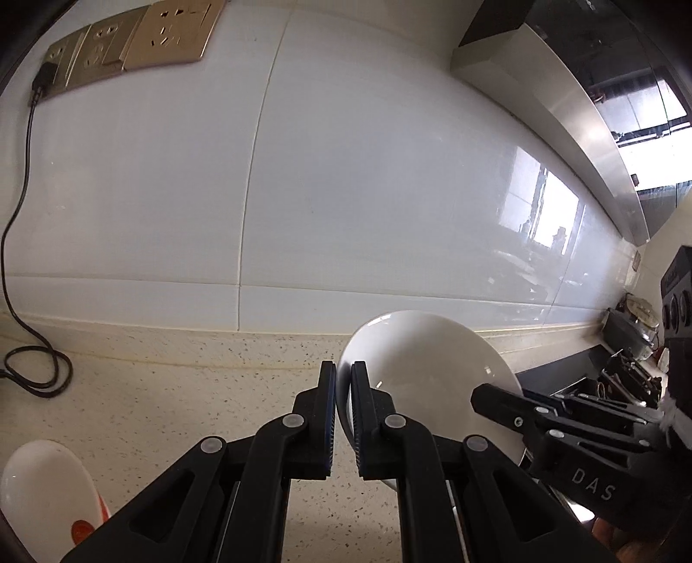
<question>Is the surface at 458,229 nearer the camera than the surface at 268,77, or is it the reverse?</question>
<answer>The surface at 268,77, I think.</answer>
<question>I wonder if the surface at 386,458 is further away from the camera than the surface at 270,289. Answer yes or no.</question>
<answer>no</answer>
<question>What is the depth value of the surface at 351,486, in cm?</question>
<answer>17.7 centimetres from the camera.</answer>
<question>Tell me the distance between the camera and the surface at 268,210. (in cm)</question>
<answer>About 22.0 centimetres from the camera.</answer>
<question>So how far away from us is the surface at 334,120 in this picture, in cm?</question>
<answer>19.7 centimetres.</answer>
